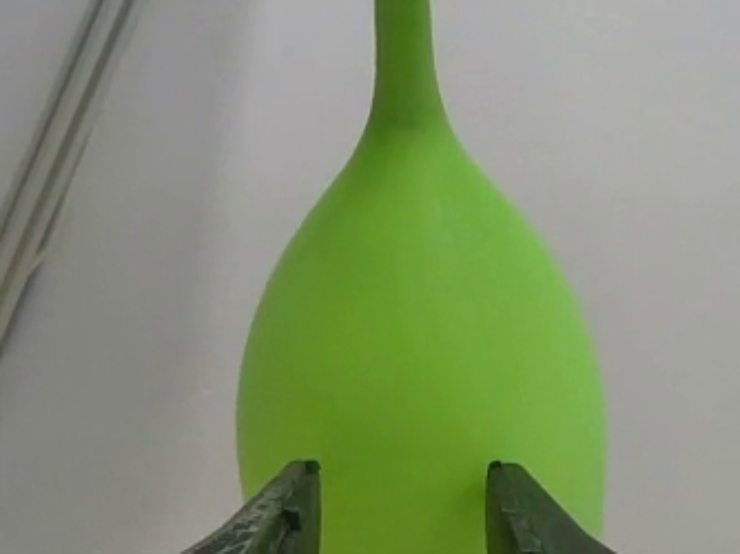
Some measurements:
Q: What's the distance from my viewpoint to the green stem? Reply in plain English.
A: Roughly 14.0 centimeters.
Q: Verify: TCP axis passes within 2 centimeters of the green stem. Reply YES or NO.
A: NO.
